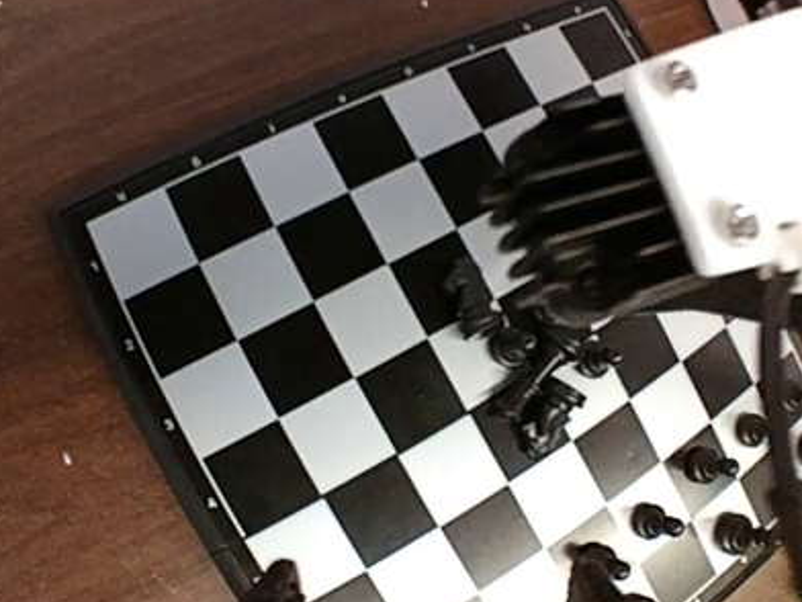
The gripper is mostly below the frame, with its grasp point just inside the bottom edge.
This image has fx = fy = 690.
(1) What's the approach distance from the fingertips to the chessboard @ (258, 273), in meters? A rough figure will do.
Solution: about 0.16 meters
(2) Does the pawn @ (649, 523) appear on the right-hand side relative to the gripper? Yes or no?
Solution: yes
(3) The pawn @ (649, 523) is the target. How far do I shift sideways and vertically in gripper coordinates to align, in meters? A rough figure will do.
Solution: right 0.09 meters / down 0.12 meters
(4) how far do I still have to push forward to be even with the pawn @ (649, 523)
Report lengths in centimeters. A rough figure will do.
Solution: about 12 centimeters
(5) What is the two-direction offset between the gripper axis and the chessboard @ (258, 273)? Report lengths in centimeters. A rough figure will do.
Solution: left 7 centimeters / down 3 centimeters
